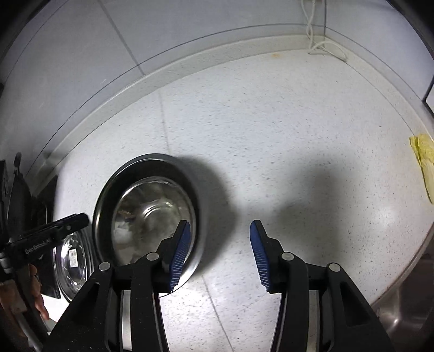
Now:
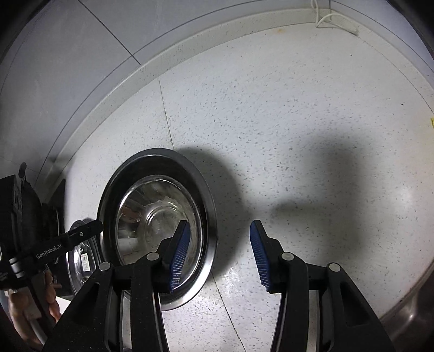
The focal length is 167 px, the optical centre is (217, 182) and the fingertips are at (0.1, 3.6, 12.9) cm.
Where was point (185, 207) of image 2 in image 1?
[181, 207]
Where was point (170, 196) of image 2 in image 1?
[167, 197]
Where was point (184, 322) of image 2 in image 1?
[171, 316]
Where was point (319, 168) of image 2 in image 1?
[296, 179]
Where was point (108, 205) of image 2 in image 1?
[106, 201]
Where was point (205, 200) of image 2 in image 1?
[200, 202]
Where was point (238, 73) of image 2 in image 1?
[232, 94]
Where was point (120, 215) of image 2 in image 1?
[117, 212]
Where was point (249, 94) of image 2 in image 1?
[240, 114]
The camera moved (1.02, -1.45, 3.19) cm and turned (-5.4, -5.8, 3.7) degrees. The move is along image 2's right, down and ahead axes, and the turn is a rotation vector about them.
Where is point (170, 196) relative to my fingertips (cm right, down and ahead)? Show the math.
Same point in image 1: (167, 197)
Lens distortion: too large to triangulate
Estimated depth ≈ 19.9 cm
Right of the camera ≈ -5.7 cm
Down from the camera ≈ 1.8 cm
Offset = (right, down, depth) - fingertips = (-5.7, 1.8, 19.9) - (0.1, 3.6, 12.9) = (-5.8, -1.8, 7.0) cm
Would the fingertips close on that exact spot? no
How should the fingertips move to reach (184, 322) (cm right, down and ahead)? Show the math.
Same point in image 1: (171, 316)
Lens distortion: too large to triangulate
Estimated depth ≈ 15.9 cm
Right of the camera ≈ -4.4 cm
Down from the camera ≈ 18.7 cm
Offset = (right, down, depth) - fingertips = (-4.4, 18.7, 15.9) - (0.1, 3.6, 12.9) = (-4.5, 15.1, 3.0) cm
Would the fingertips close on that exact spot? no
